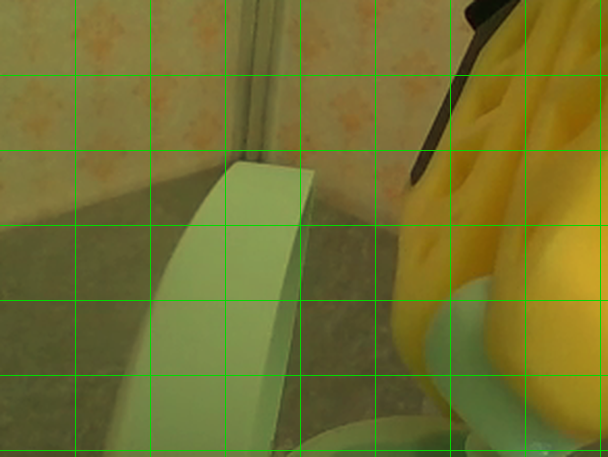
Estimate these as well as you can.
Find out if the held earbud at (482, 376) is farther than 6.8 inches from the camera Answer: No.
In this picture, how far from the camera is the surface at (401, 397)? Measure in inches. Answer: Around 24.8 inches.
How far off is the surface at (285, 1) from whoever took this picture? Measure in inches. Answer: Around 37.6 inches.
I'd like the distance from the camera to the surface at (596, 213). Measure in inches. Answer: Around 2.9 inches.
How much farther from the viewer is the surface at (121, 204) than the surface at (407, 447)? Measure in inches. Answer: Around 30.4 inches.
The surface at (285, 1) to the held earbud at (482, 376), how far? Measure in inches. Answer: Around 36.0 inches.
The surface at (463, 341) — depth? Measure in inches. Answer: Around 3.2 inches.
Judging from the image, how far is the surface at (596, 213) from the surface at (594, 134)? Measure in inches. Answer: Around 0.4 inches.
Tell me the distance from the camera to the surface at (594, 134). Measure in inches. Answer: Around 3.1 inches.
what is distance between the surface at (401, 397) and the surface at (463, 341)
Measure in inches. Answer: Around 22.2 inches.
